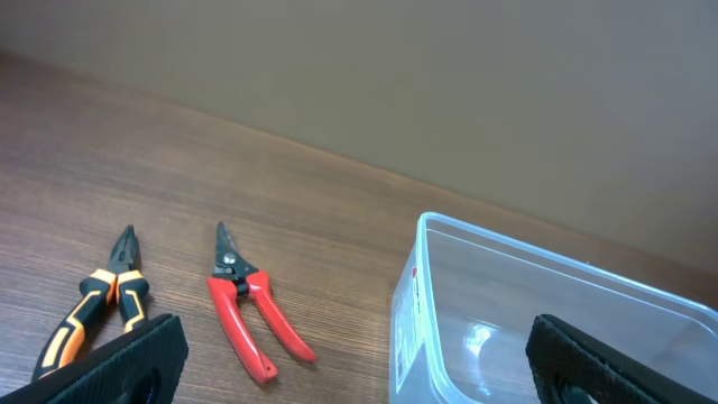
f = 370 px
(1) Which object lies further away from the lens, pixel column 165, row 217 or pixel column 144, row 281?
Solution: pixel column 165, row 217
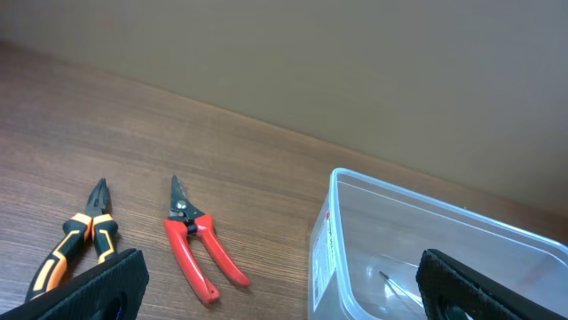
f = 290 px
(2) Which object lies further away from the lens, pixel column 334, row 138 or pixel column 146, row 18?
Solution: pixel column 334, row 138
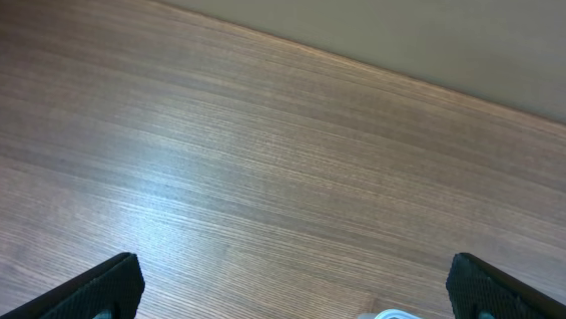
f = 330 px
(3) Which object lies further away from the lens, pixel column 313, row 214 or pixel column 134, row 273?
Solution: pixel column 313, row 214
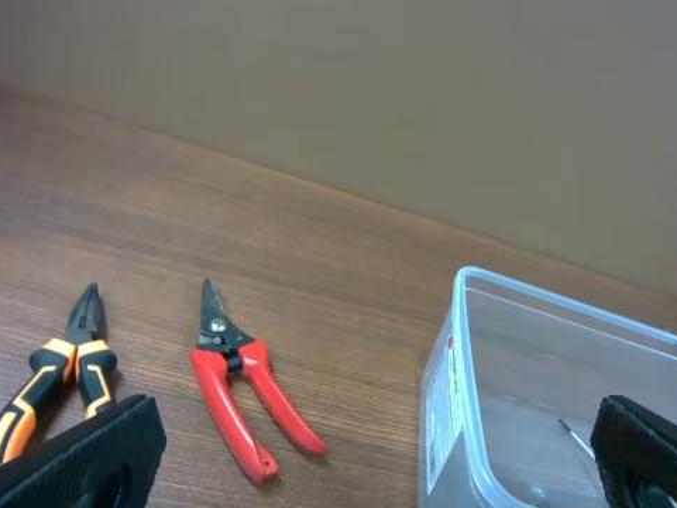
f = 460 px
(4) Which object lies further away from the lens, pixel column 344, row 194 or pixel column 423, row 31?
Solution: pixel column 344, row 194
